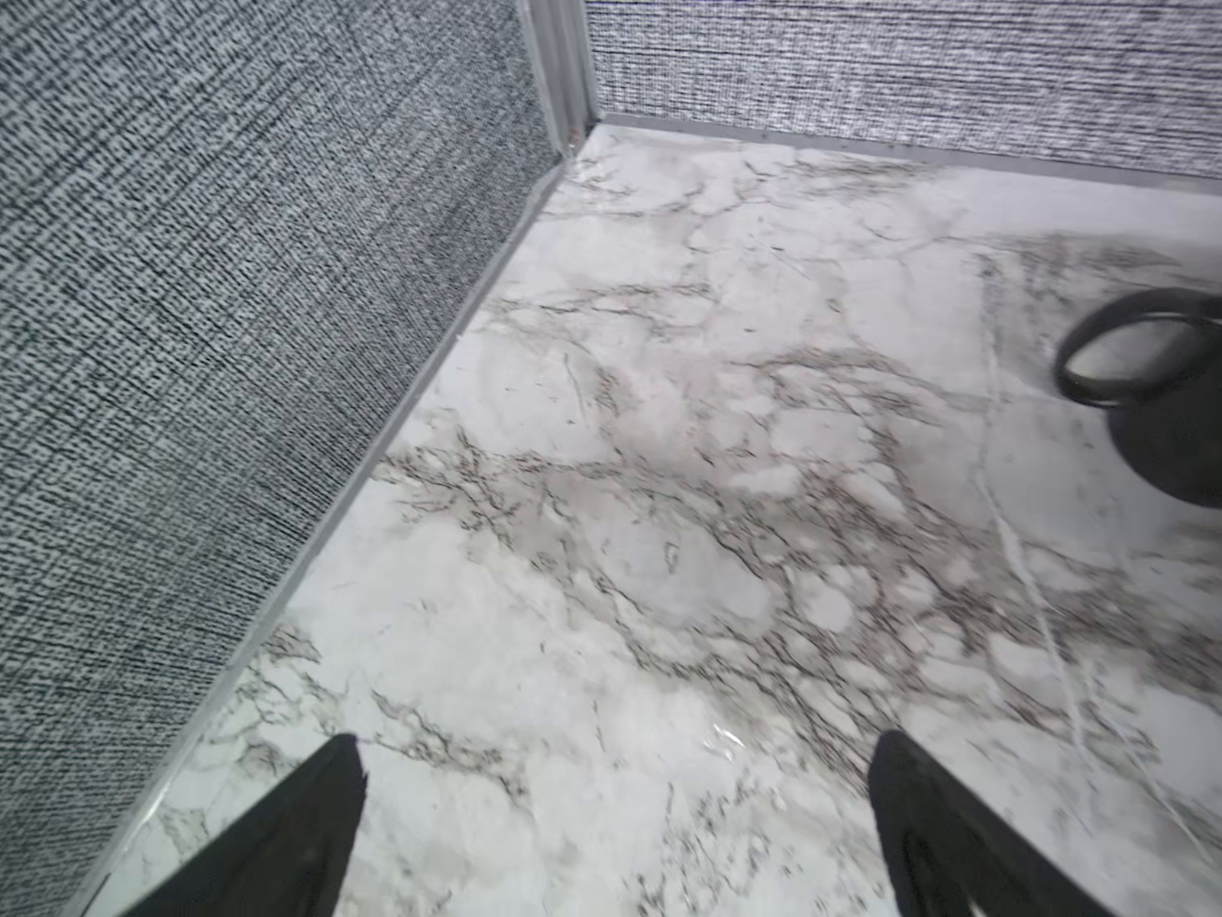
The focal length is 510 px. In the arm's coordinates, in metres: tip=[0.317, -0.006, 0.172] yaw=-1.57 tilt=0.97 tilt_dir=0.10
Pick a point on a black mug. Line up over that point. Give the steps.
Black mug: pixel (1207, 453)
Where the gripper would land: (652, 762)
Offset right in the picture ~ 0.253 m
Offset up in the picture ~ 0.113 m
Picture right, in the arm's axes = (cos(yaw), sin(yaw)) = (cos(-1.57), sin(-1.57)) = (0.001, -1.000)
Picture up, in the arm's axes = (-sin(yaw), cos(yaw)) = (1.000, 0.001)
Move = offset right * picture right + offset up * picture up = 0.253 * (0.001, -1.000) + 0.113 * (1.000, 0.001) = (0.113, -0.253) m
Goal = tip + move = (0.317, -0.006) + (0.113, -0.253) = (0.430, -0.259) m
Distance to move = sqrt(0.113**2 + (-0.253)**2) = 0.277 m
Lined up before the move (within 0.02 m)? 0.277 >= 0.02, so no
